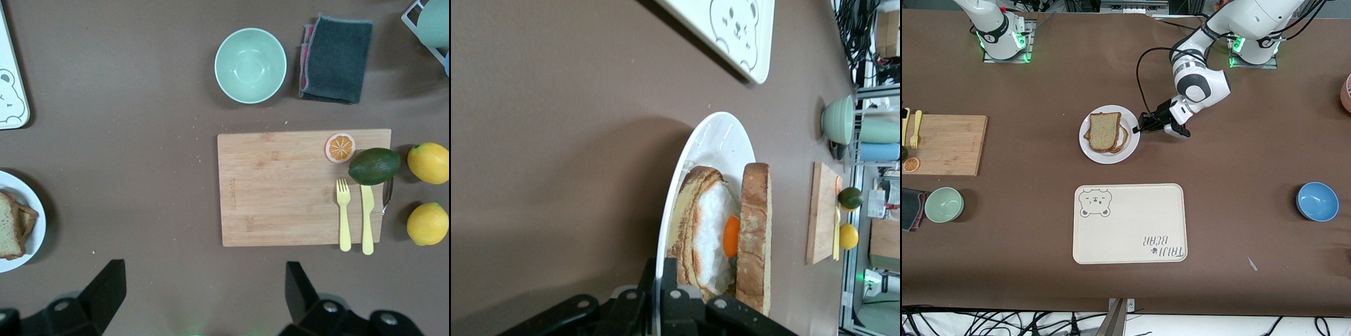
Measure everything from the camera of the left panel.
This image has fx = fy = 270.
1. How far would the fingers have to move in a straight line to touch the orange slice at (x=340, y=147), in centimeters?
42.7 cm, roughly.
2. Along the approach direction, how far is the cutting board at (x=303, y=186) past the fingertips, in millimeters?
About 372 mm along the axis.
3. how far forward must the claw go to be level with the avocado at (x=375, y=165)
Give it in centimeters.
30.2 cm from the fingertips.
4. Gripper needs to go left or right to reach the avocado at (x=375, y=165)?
Right, no doubt.
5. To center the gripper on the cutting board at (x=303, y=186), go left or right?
Pretty sure it's right.
